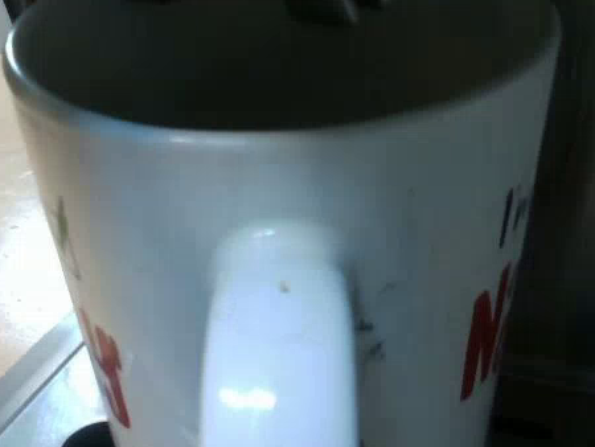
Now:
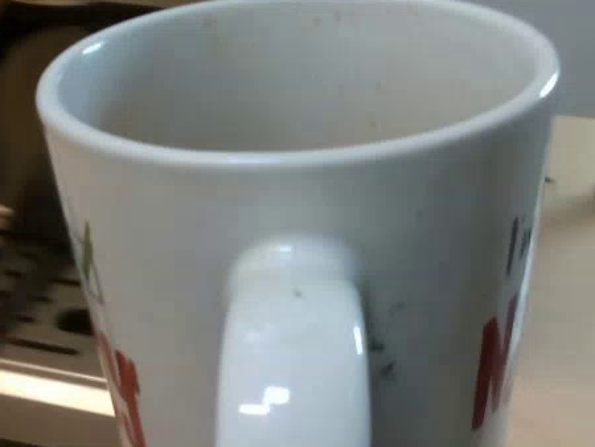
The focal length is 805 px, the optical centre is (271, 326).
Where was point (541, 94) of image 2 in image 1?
moved
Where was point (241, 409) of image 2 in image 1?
moved
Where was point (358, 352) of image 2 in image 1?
moved
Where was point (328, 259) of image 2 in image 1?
moved
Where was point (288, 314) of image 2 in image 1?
moved
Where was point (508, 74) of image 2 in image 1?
out of view
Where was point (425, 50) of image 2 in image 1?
out of view
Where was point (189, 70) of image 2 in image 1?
out of view
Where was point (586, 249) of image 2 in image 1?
out of view
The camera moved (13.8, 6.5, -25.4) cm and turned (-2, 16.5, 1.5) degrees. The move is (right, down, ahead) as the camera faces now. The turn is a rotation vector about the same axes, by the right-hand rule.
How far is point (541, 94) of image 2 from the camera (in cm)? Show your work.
In image 1: it moved, so can't triangulate
Estimated depth ≈ 12.4 cm
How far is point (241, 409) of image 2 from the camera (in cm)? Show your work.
In image 1: it moved, so can't triangulate
Estimated depth ≈ 8.7 cm
